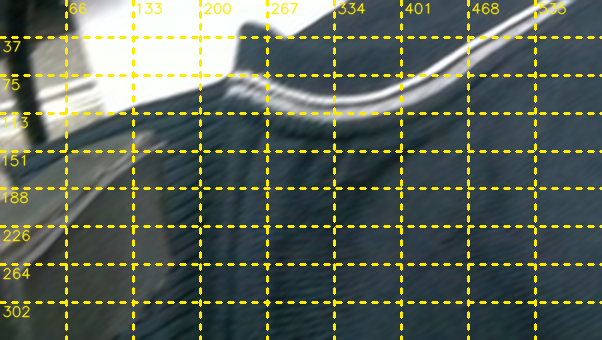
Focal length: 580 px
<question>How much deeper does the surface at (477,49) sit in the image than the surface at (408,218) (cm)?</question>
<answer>2.6</answer>
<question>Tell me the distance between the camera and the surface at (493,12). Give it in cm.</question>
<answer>17.7</answer>
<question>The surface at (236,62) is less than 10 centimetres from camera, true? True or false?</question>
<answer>False.</answer>
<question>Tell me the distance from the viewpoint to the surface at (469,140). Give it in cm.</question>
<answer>15.4</answer>
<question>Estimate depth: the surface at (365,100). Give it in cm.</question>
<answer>15.1</answer>
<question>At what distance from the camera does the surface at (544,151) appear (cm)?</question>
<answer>14.9</answer>
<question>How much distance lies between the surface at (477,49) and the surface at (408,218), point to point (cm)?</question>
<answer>6.1</answer>
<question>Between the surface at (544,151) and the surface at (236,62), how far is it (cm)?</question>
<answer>8.4</answer>
